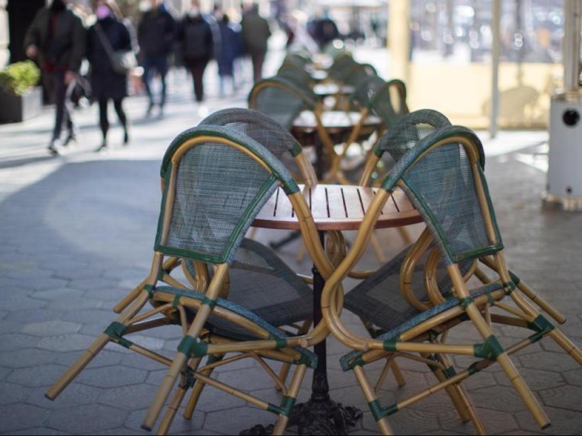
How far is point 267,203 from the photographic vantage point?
3867 millimetres

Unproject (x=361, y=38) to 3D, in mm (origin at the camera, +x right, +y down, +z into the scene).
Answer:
(2964, -7507, 41664)

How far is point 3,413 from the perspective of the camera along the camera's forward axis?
388 cm

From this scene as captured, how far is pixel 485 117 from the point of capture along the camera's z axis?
1368cm

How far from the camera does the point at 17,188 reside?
8.95 meters

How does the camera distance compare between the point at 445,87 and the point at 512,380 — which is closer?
the point at 512,380

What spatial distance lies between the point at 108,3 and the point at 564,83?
5224 millimetres

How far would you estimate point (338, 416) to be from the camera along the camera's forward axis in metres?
3.72

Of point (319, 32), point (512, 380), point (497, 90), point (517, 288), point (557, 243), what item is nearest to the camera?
point (512, 380)

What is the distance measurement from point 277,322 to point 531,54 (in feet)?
34.7

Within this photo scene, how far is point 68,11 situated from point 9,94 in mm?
3072

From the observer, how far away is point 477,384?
13.9ft

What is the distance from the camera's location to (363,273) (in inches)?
162

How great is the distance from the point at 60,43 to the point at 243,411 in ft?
25.3

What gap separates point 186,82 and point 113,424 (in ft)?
62.1

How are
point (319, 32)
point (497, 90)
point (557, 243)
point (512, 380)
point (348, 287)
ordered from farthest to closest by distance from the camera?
point (319, 32)
point (497, 90)
point (557, 243)
point (348, 287)
point (512, 380)

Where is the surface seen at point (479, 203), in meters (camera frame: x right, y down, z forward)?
(0.66, -0.05, 3.46)

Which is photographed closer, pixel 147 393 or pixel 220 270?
pixel 220 270

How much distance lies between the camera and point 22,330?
16.3 feet

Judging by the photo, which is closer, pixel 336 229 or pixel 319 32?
pixel 336 229

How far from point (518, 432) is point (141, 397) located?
59.2 inches

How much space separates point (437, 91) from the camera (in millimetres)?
13763

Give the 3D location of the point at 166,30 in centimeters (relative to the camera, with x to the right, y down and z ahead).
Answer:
(-193, -293, 1550)
